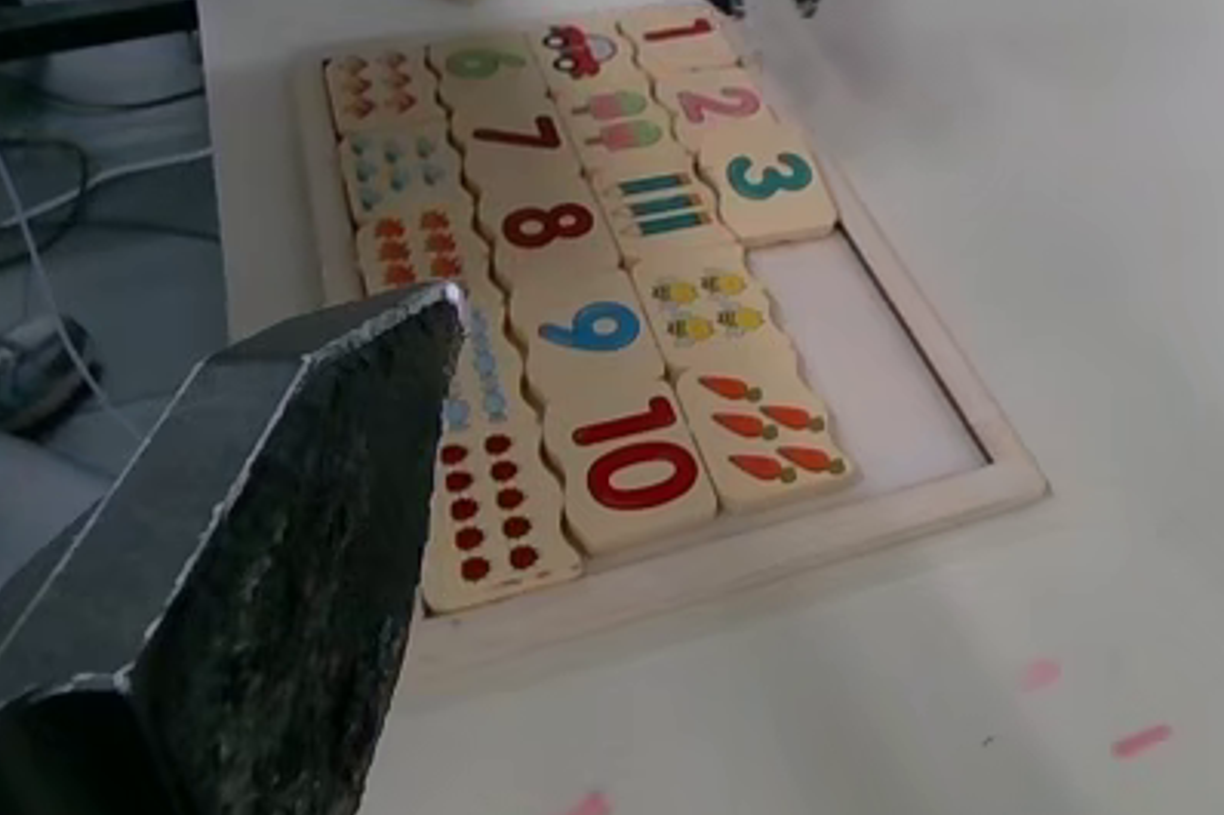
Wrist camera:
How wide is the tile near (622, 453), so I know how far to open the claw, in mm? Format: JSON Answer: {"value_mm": 26}
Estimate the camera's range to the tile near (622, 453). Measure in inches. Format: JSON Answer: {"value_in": 9.3}
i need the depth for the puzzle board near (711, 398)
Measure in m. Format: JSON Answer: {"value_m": 0.249}
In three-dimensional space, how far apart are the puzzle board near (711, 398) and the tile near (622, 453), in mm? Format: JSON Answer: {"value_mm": 23}
